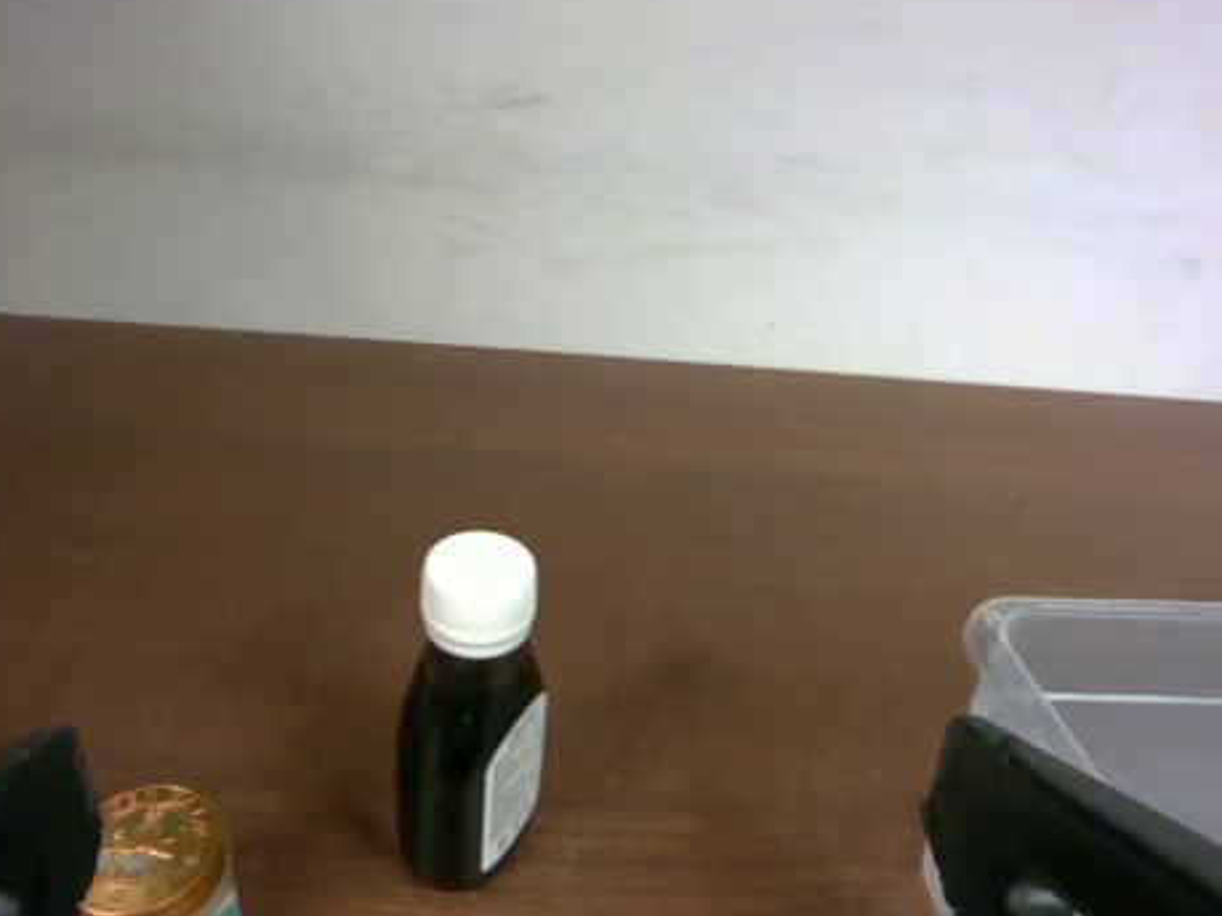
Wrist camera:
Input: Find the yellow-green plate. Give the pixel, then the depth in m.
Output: not visible
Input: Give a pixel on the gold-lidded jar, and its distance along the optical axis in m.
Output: (161, 869), 0.209m
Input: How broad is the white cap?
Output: 0.029m
